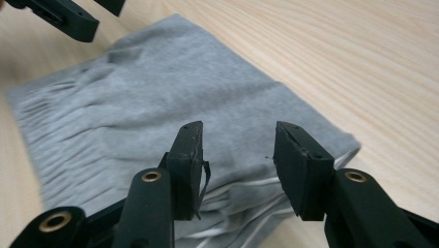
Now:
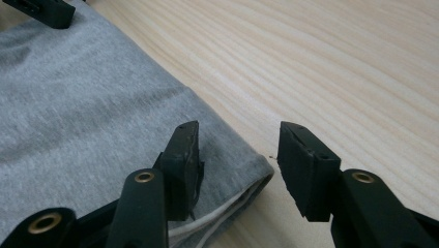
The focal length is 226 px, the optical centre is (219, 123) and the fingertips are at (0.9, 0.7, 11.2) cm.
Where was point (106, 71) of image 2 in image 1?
[212, 68]
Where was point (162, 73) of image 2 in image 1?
[259, 72]
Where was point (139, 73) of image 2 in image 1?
[241, 70]
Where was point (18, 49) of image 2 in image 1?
[136, 48]
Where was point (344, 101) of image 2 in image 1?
[407, 105]
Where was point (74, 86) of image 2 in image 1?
[185, 78]
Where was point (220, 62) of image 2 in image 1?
[296, 68]
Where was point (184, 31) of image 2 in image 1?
[265, 44]
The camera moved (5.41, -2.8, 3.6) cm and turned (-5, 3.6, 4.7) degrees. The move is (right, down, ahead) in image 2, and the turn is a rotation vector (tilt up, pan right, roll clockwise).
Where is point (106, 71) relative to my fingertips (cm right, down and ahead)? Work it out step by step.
Match in image 1: (212, 68)
Lens distortion: small
Without the rotation = (212, 68) rotated by (5, -3.6, -4.7) degrees = (192, 48)
Shift in x = 192 - 106 = 86 px
Pixels from centre = 192 - 219 = -27 px
Depth = (focal length * move right - pixels from centre * move ahead) / shift = (226 * 5.41 - (-27) * 3.6) / 86 = (1222.66 - (-97.2)) / 86 = 1319.86 / 86 = 15.3 cm
Right of the camera = (x - centre x) * depth / focal length = (106 - 219) * 15.3 / 226 = -7.7 cm
Down from the camera = (y - centre y) * depth / focal length = (71 - 123) * 15.3 / 226 = -3.5 cm
From the fingertips = (right, down, depth) - fingertips = (-7.7, -3.5, 15.3) - (0.9, 0.7, 11.2) = (-8.6, -4.2, 4.1) cm
Between the fingers? no
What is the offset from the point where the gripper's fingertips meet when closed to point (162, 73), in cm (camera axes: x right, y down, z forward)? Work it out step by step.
Match in image 1: (259, 72)
Lens distortion: small
Without the rotation = (259, 72) rotated by (5, -3.6, -4.7) degrees = (240, 49)
Shift in x = 240 - 162 = 78 px
Pixels from centre = 240 - 219 = 21 px
Depth = (focal length * move right - pixels from centre * move ahead) / shift = (226 * 5.41 - 21 * 3.6) / 78 = (1222.66 - 75.6) / 78 = 1147.06 / 78 = 14.7 cm
Right of the camera = (x - centre x) * depth / focal length = (162 - 219) * 14.7 / 226 = -3.7 cm
Down from the camera = (y - centre y) * depth / focal length = (73 - 123) * 14.7 / 226 = -3.3 cm
From the fingertips = (right, down, depth) - fingertips = (-3.7, -3.3, 14.7) - (0.9, 0.7, 11.2) = (-4.6, -4.0, 3.5) cm
Between the fingers? no
